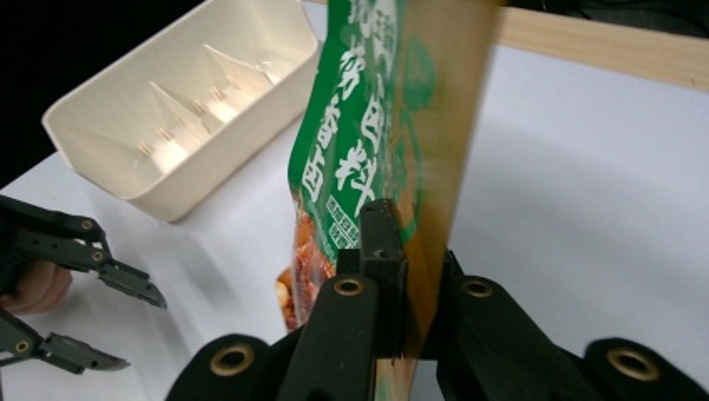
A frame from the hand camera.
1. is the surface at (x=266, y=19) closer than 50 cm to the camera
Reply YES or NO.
YES.
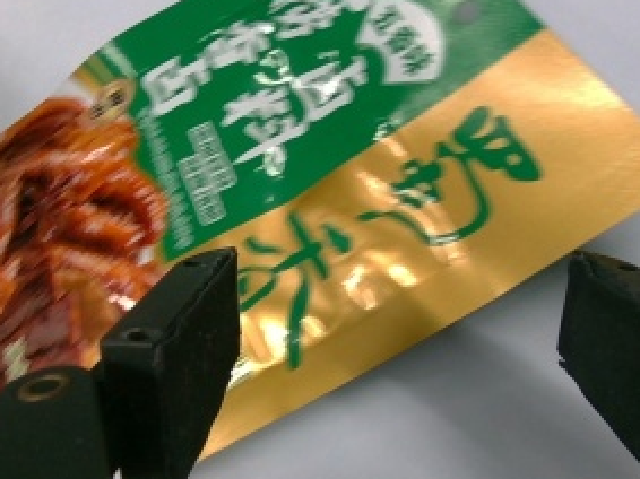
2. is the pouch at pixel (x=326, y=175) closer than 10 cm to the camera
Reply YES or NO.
NO.
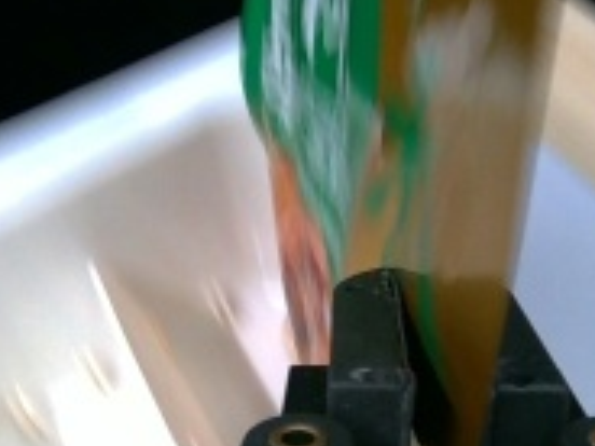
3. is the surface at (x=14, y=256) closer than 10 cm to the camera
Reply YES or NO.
NO.
